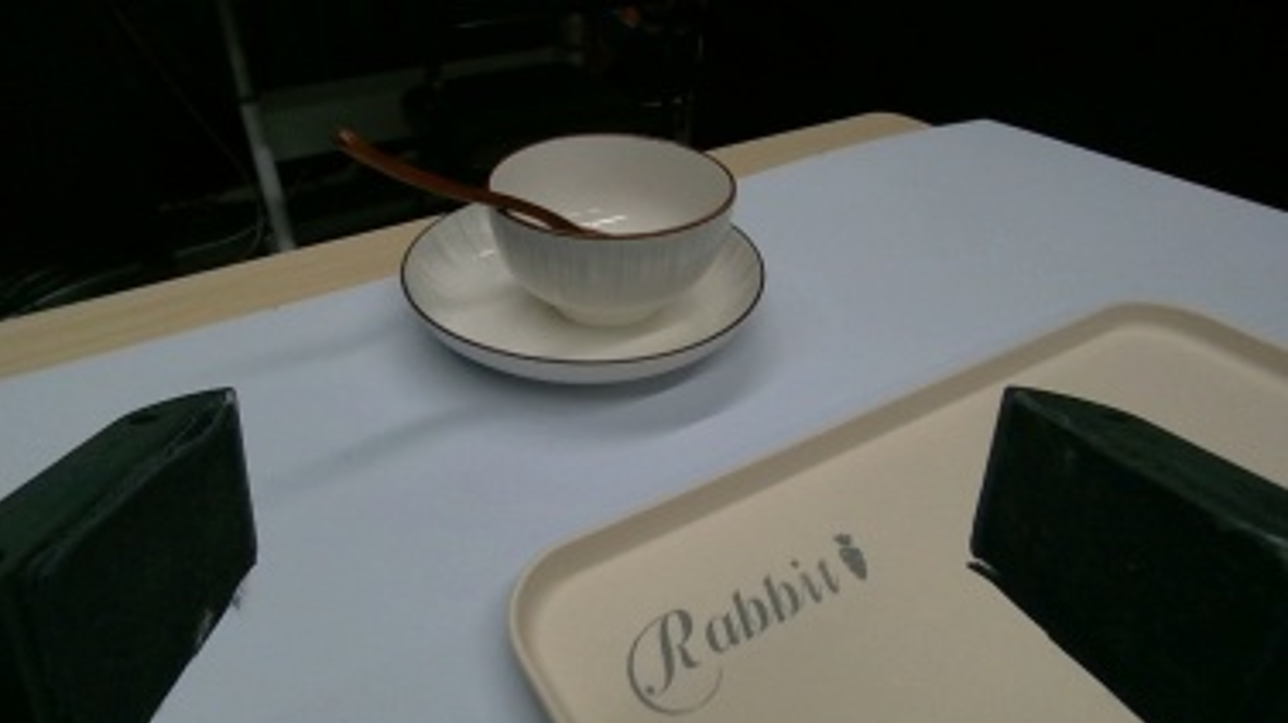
open gripper how much for the bowl at [638, 186]? Answer in inches. Roughly is fine. Don't use digits.
Four inches.
Estimate depth: the tray at [885, 700]. Answer in inches. Roughly is fine. Don't use digits.
Nine inches.
Order the bowl at [638, 186] and the spoon at [409, 176] by distance to the camera: which is closest?
The spoon.
How far from the tray at [885, 700] is the spoon at [409, 176]? Answer in inches. Roughly is fine. Don't use digits.
Ten inches.
